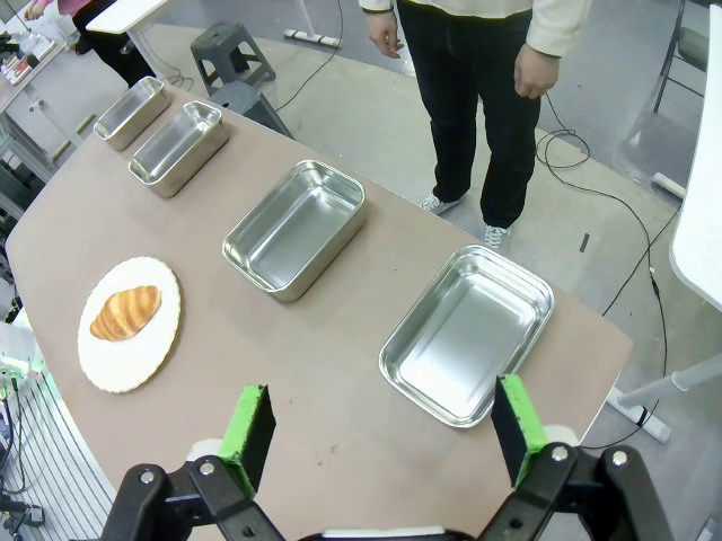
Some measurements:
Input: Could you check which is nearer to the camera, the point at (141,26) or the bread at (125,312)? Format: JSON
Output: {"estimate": "bread at (125,312)"}
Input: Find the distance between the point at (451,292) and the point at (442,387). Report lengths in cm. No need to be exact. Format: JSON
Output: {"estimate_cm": 11}
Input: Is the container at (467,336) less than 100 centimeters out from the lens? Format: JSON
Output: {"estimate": true}
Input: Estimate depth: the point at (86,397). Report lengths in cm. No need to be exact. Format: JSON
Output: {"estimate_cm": 53}
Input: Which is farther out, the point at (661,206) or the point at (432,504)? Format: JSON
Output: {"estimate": "point at (661,206)"}
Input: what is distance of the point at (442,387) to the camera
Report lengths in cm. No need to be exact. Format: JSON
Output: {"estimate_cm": 44}
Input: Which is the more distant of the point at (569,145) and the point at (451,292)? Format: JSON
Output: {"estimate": "point at (569,145)"}
